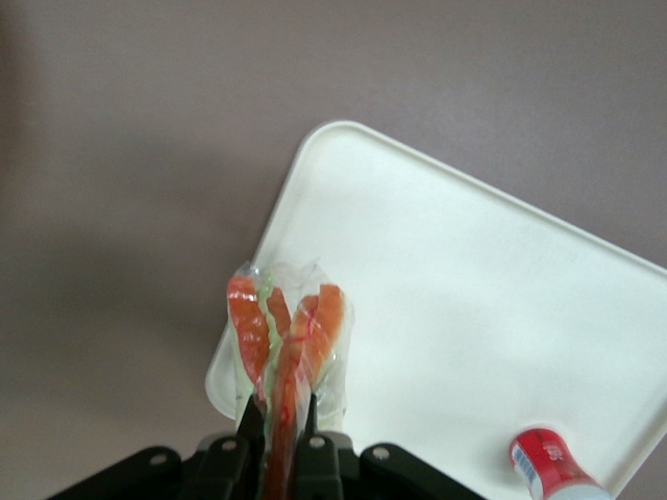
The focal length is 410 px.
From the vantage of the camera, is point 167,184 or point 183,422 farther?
point 183,422

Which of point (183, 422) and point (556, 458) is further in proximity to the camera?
point (183, 422)

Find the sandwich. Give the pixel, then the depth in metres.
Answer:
(285, 344), 0.155 metres

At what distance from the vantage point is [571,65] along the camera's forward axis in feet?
0.958

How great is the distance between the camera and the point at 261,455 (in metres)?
0.128

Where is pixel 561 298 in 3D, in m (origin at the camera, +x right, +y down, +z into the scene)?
(0.184, 0.035, 0.330)

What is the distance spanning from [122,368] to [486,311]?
1.041 ft

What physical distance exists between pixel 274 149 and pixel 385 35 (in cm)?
11.4

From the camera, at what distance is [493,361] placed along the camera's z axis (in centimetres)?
34.4

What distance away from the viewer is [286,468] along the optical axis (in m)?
0.119

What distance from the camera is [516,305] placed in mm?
332

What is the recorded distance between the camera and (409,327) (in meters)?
0.338

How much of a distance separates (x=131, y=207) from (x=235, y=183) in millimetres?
86

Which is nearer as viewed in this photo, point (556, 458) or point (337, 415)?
point (337, 415)

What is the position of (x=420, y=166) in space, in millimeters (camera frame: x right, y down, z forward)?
(64, -68, 308)

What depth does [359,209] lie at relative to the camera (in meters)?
0.316

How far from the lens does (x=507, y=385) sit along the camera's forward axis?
1.144 feet

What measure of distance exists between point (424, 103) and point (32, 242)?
1.090 feet
